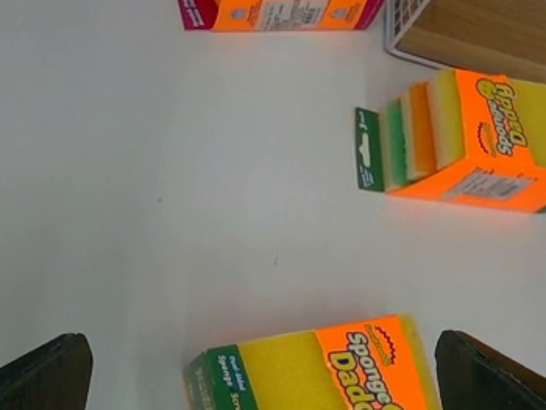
### I'd like the distance from the camera to the table pack at (311, 401).
The distance from the camera to the table pack at (311, 401) is 30.5 cm.

### Looking at this photo, what's the depth of pixel (432, 388)?
Pixel (432, 388) lies at roughly 33.0 cm from the camera.

### What is the depth value of pixel (53, 198)?
The distance between the lens and pixel (53, 198) is 37.8 cm.

### Kindly provide the distance between the table pack at (311, 401) and pixel (53, 198).
The actual distance between the table pack at (311, 401) and pixel (53, 198) is close to 20.2 cm.

### Compute the depth of pixel (326, 98) in camera coordinates.
From the lens, pixel (326, 98) is about 47.1 cm away.

### Find the depth of pixel (161, 200).
Along the camera's viewing axis, pixel (161, 200) is 39.9 cm out.

### Looking at this photo, what's the depth of pixel (350, 243)?
Along the camera's viewing axis, pixel (350, 243) is 42.7 cm out.

### So how far away from us is pixel (120, 100) in this picture?
From the lens, pixel (120, 100) is about 42.0 cm away.

